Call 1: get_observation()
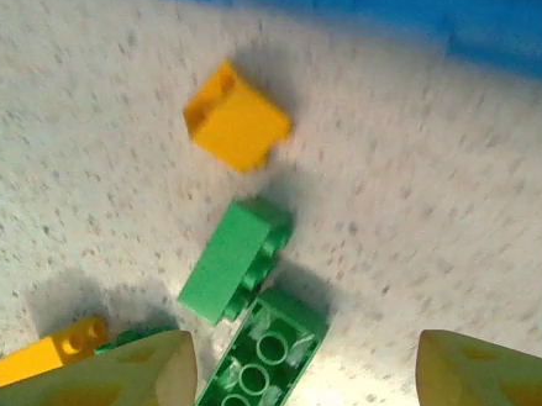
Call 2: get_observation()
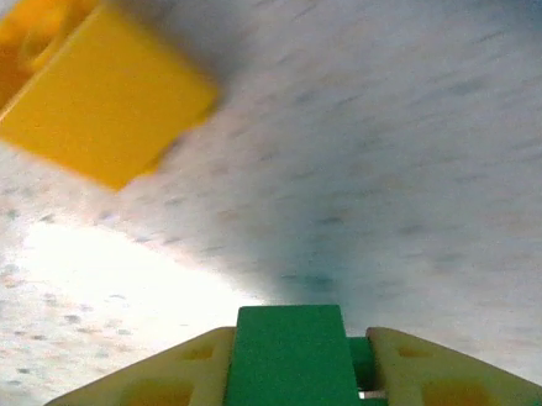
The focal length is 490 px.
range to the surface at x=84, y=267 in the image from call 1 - 247mm
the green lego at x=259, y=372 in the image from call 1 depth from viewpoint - 204mm
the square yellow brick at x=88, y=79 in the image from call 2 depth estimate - 83mm
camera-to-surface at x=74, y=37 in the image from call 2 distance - 78mm
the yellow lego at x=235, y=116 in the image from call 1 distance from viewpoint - 189mm
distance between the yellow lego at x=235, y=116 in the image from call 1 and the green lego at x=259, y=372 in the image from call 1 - 105mm
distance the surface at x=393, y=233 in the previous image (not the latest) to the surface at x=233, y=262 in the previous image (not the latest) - 67mm
